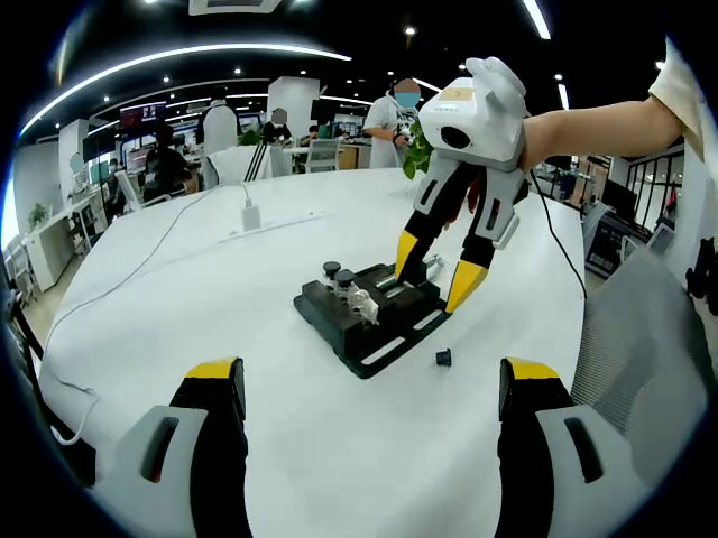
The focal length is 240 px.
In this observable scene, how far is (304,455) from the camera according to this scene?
124 millimetres

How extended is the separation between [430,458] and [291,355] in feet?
0.51

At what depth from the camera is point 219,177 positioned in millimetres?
861

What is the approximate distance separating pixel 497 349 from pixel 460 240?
0.30 meters

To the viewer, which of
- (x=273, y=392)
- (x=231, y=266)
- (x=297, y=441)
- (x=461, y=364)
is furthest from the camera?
(x=231, y=266)

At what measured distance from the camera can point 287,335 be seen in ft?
0.76

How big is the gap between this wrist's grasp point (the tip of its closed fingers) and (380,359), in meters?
0.10

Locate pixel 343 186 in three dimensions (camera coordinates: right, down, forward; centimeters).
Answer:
(-9.0, -27.8, 86.8)

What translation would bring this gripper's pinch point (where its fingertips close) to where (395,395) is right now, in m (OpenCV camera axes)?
(0.020, 0.057, 0.063)

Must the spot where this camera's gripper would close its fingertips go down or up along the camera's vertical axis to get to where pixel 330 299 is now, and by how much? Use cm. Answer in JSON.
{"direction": "up", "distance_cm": 2.1}

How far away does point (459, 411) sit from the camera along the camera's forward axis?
0.16m

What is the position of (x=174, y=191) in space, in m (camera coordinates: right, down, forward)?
(-1.674, -0.597, 1.486)

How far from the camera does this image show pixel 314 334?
0.24 m

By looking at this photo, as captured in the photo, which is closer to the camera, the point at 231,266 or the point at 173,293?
the point at 173,293

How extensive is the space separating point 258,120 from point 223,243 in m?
5.88

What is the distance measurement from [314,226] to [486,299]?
36.3 centimetres

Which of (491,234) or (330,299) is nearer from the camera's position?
(491,234)

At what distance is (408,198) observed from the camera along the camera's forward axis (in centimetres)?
76.2

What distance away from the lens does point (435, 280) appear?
341mm

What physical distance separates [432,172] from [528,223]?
68.6cm

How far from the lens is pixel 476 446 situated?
13.0 centimetres

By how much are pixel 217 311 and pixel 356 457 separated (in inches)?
8.99

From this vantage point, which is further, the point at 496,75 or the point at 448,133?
the point at 448,133

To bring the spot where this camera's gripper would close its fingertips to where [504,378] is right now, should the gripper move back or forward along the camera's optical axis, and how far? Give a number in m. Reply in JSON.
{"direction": "back", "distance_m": 0.022}

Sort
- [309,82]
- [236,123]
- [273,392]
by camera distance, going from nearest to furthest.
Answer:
[273,392], [236,123], [309,82]

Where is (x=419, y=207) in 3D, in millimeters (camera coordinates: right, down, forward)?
(47, -48, 211)

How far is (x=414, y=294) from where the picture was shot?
0.880 feet
